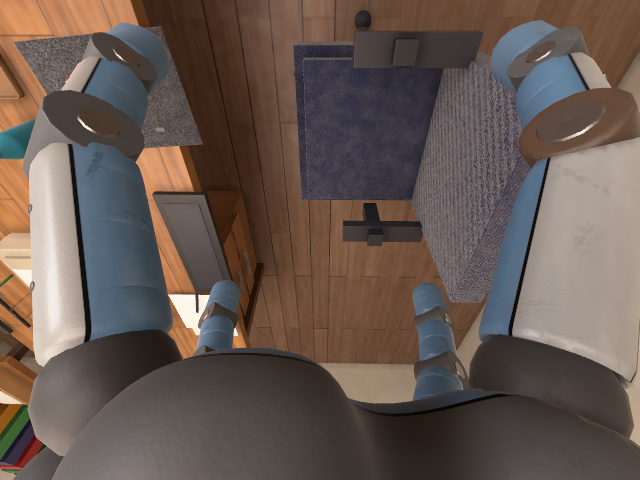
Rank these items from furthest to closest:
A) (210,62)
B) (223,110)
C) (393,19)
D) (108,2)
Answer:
(223,110), (210,62), (393,19), (108,2)

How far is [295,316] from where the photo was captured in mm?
2653

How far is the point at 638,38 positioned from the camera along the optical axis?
124.2 cm

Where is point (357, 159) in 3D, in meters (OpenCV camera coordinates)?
(0.131, -0.281, 0.989)

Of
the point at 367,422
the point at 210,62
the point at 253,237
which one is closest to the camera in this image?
the point at 367,422

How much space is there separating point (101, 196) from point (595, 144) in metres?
0.107

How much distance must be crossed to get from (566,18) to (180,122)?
63.60 inches

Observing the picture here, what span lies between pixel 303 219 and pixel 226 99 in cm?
83.3

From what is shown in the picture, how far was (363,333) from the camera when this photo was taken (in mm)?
2816

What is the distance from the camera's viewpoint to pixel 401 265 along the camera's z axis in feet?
7.171

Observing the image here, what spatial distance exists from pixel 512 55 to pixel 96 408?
0.152m

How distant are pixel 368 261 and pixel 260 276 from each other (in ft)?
2.697

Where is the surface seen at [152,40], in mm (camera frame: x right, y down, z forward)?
(-66, -79, 112)

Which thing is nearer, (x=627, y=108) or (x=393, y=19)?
(x=627, y=108)

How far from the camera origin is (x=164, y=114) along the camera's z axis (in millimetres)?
757

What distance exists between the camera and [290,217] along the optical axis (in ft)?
6.269

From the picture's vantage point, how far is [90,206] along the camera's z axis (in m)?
0.059

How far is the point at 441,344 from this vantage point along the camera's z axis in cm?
16.6

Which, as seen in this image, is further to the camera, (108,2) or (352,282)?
(352,282)

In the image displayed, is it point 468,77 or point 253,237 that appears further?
point 253,237

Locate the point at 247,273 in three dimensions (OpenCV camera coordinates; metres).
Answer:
(-0.481, 0.222, 1.878)

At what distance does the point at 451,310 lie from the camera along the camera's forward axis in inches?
100.10

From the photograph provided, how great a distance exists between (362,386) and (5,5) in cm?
338.4
